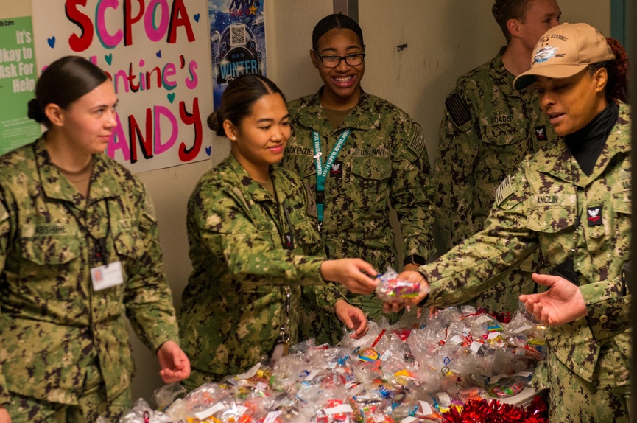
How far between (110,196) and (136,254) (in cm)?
21

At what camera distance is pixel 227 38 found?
4168mm

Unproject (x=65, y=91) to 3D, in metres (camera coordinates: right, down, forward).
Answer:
(-0.78, -0.37, 2.59)

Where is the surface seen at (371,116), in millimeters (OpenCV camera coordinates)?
(251, -452, 3952)

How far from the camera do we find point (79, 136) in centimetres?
260

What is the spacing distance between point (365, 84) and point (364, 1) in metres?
0.45

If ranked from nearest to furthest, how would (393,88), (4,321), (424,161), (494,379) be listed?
1. (4,321)
2. (494,379)
3. (424,161)
4. (393,88)

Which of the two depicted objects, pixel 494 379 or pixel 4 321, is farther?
pixel 494 379

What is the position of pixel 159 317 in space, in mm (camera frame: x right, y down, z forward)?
(-542, 360, 2831)

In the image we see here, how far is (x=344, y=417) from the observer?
272cm

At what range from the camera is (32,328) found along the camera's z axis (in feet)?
8.34

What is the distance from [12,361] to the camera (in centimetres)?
252

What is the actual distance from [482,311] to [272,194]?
119 cm

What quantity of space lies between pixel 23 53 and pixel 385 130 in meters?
1.63

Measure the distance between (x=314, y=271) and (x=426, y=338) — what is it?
0.79 metres

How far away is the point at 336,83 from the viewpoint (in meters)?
3.87

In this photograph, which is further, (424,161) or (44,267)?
(424,161)

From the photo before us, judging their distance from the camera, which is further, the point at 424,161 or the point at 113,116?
the point at 424,161

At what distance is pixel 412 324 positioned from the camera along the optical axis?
3.59 meters

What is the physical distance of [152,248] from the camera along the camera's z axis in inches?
113

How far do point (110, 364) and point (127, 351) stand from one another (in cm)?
11

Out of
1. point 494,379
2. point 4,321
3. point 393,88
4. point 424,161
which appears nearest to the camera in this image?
point 4,321

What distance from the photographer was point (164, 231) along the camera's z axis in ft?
13.1
